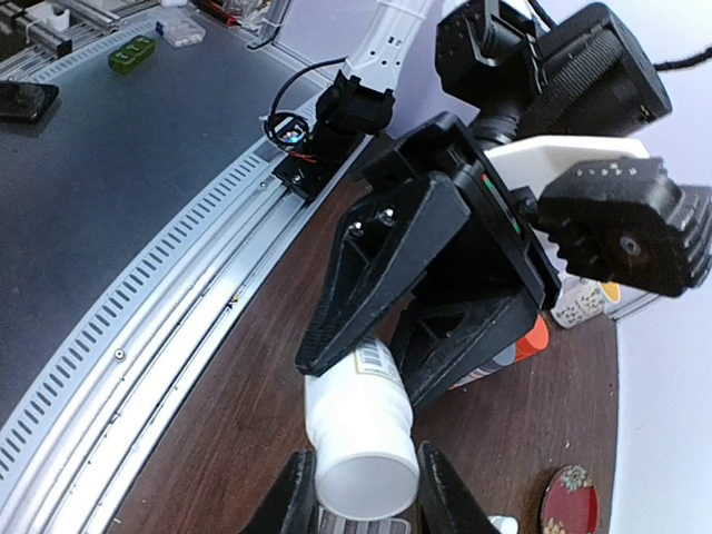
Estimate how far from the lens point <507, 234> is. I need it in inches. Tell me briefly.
Point <507, 234> is at a depth of 5.5 inches.
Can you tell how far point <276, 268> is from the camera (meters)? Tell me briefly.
Looking through the camera, point <276, 268> is about 0.429 meters away.
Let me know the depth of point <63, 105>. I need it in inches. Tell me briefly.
From the viewpoint of this photo, point <63, 105> is 14.9 inches away.
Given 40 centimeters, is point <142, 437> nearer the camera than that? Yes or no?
yes
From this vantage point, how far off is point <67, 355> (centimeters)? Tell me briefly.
The camera sees point <67, 355> at a depth of 27.1 centimeters.
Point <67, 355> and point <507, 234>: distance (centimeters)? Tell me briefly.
The segment joining point <67, 355> and point <507, 234> has a length of 37.0 centimeters.
